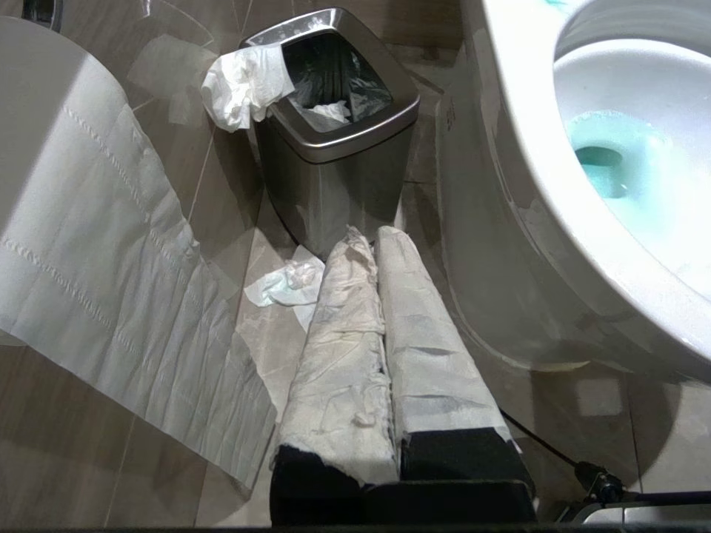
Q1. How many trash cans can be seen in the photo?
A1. Just one

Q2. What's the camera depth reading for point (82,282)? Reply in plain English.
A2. The depth at point (82,282) is 17.6cm.

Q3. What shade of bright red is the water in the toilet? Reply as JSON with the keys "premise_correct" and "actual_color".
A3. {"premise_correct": false, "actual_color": "blue-green"}

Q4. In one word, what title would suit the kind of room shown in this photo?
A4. Bathroom

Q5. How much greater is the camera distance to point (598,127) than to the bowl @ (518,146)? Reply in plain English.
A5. From the camera, point (598,127) is more distant than the bowl @ (518,146) by 19.6cm.

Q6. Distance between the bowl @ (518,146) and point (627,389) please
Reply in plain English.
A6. The distance separating the bowl @ (518,146) and point (627,389) is roughly 56.5cm.

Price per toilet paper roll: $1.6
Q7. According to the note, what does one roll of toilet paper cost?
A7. $1.6 per roll

